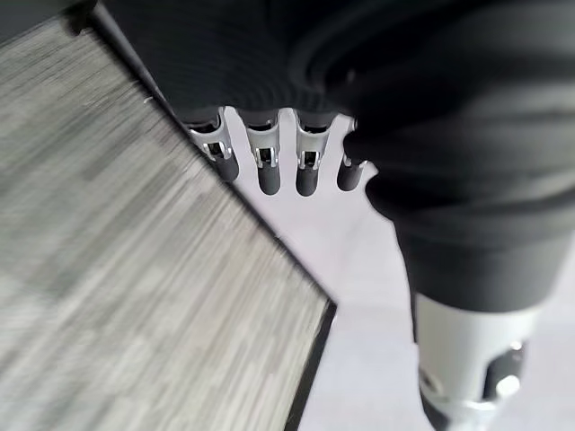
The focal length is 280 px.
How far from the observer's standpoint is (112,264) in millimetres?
578

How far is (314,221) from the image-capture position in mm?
868

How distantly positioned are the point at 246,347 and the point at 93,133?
658 mm

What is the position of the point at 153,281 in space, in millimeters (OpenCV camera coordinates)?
(-318, 112, 637)

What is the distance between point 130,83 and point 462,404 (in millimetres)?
752

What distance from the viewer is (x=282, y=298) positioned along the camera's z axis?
94.9 centimetres

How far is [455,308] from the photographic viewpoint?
6.8 cm

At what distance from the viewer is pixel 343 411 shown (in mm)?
874

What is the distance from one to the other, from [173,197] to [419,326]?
0.685 meters

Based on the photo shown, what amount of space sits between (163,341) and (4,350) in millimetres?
270

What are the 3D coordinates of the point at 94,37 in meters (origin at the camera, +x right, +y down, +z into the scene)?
(-0.395, -0.386, 0.555)

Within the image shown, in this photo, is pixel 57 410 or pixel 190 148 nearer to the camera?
pixel 57 410

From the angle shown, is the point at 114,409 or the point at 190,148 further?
the point at 190,148

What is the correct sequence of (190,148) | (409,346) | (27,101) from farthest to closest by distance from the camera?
(409,346) > (190,148) > (27,101)

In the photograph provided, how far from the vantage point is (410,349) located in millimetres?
877

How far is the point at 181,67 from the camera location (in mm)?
71

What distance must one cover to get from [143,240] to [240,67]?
64.5 centimetres

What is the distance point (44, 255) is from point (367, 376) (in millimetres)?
891

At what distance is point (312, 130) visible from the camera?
127 millimetres

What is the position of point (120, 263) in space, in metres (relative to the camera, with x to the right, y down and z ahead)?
(-0.362, 0.066, 0.590)

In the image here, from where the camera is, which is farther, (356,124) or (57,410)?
(57,410)

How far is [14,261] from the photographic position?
1.542 ft

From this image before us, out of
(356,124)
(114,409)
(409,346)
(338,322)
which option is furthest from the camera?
(338,322)
